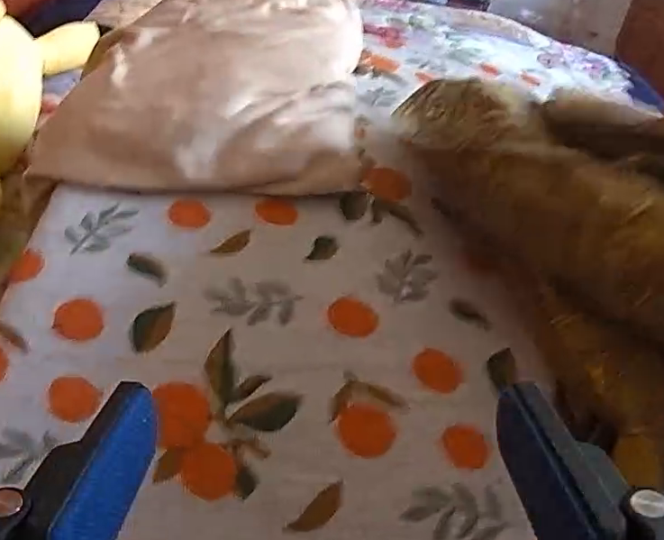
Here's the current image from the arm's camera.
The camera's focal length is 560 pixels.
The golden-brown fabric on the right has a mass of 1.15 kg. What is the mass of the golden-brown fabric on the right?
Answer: 1.15 kg
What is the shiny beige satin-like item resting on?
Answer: It is resting on the white sheet printed with oranges and leaves.
So how far is the spot at pixel 398,23 from the gold-brown patterned garment at 611,260?
Answer: 118.2 cm
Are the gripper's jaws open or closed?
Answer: Open
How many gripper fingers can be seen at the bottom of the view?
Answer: Two
